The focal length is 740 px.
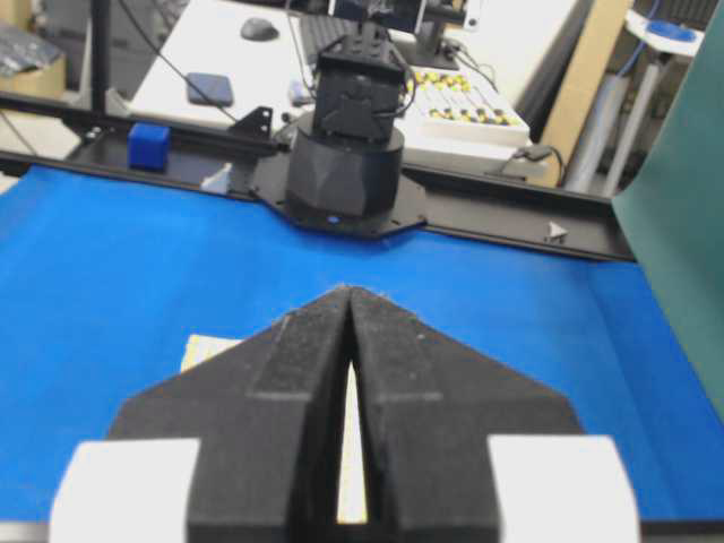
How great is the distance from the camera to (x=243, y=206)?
0.737 m

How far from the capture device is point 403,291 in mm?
655

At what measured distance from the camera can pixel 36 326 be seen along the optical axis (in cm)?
54.3

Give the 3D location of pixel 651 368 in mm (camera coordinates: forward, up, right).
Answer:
(608, -71, 243)

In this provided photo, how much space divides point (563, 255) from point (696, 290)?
0.617 ft

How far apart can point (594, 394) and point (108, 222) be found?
1.492ft

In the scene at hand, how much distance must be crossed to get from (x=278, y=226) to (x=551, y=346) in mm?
277

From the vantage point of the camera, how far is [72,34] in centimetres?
256.3

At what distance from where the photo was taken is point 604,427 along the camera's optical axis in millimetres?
541

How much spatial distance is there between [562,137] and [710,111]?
1.814 m

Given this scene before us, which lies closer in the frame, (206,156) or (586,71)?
(206,156)

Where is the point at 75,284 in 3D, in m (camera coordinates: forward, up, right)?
(0.593, -0.002, -0.227)

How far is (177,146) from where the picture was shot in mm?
828

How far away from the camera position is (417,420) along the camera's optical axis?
0.076 meters

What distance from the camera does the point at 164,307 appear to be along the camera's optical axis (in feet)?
1.894

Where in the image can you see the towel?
[206, 348]

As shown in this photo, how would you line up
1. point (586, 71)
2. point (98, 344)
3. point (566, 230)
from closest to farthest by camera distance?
point (98, 344) → point (566, 230) → point (586, 71)

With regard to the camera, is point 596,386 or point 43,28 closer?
point 596,386
